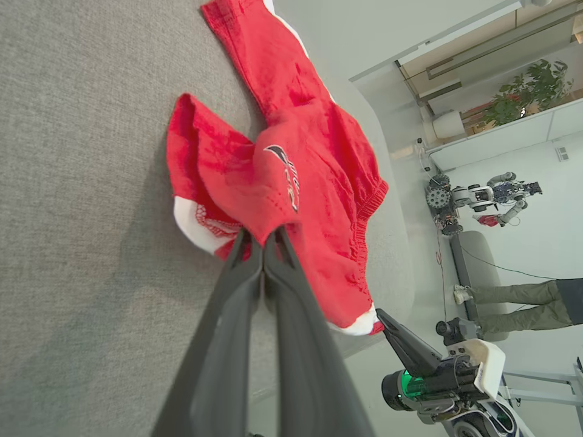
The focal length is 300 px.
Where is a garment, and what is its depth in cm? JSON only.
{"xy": [545, 316], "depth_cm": 205.1}
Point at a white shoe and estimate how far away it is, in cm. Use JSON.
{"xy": [461, 295], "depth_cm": 247.0}
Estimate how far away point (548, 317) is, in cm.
203.4
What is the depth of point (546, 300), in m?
2.069
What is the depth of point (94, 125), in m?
0.144
